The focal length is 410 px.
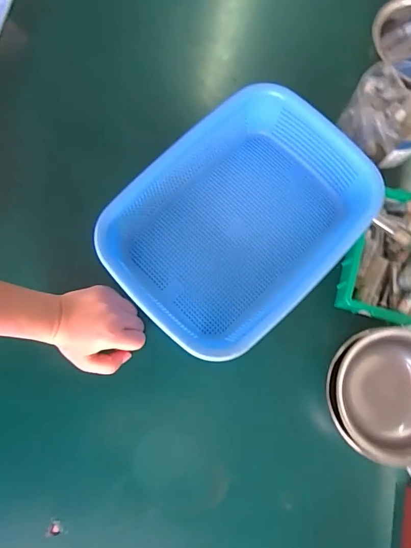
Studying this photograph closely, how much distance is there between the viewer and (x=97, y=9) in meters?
0.585

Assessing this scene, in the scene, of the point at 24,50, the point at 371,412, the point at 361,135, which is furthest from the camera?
the point at 24,50

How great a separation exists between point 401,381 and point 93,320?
12.84 inches

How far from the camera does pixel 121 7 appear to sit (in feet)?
1.944

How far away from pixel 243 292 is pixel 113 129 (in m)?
0.317

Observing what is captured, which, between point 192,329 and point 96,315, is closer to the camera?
point 96,315

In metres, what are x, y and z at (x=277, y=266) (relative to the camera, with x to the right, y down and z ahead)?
(0.088, -0.010, 0.498)

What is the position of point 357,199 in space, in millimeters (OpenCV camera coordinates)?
(176, -86, 470)

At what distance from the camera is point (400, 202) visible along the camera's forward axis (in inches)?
18.63

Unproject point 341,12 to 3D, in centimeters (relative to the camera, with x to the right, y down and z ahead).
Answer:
(22.1, -42.5, 66.1)

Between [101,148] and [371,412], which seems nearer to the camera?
[371,412]

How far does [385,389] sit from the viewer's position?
42.7 cm

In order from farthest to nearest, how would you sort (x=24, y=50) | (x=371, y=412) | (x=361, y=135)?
(x=24, y=50), (x=361, y=135), (x=371, y=412)

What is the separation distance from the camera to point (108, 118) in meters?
0.600

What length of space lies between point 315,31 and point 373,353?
0.535m

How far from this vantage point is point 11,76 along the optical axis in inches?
21.52

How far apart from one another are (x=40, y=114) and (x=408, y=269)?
0.524 metres

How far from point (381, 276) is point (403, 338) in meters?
0.077

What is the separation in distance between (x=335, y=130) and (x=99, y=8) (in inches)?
15.50

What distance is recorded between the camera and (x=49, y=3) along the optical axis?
1.836 ft

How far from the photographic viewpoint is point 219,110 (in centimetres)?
46.3

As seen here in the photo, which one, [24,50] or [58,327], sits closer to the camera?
[58,327]

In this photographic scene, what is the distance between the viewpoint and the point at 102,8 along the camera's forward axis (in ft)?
1.927
